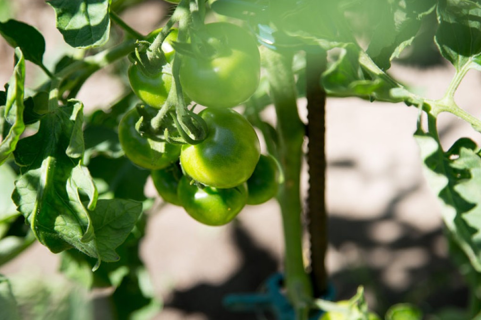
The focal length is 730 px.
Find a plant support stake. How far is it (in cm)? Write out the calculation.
Position in the image: (317, 168)
Opposite edges: (315, 48), (319, 294)
Apparent size = sqrt((319 - 315)^2 + (294 - 48)^2) = 246 px
Actual size: about 22.3 cm
Depth = focal length * actual size / apparent size = 730 * 22.3 / 246 = 66.2 cm
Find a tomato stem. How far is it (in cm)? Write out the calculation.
Position in the image: (290, 173)
Opposite edges: (280, 53), (300, 317)
Apparent size = sqrt((300 - 280)^2 + (317 - 53)^2) = 265 px
Actual size: about 24.1 cm
Depth = focal length * actual size / apparent size = 730 * 24.1 / 265 = 66.4 cm
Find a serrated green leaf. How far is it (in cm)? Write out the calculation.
Position in the image: (67, 191)
Opposite edges: (41, 119), (101, 260)
Apparent size = sqrt((101 - 41)^2 + (260 - 119)^2) = 153 px
Actual size: about 10.5 cm
Depth = focal length * actual size / apparent size = 730 * 10.5 / 153 = 50.1 cm
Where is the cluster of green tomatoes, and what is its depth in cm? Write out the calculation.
Position in the image: (227, 131)
Opposite edges: (203, 26), (212, 223)
Apparent size = sqrt((212 - 203)^2 + (223 - 26)^2) = 197 px
Actual size: about 13.8 cm
Depth = focal length * actual size / apparent size = 730 * 13.8 / 197 = 51.1 cm
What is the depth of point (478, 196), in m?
0.453
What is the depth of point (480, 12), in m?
0.488
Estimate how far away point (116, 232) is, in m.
0.510
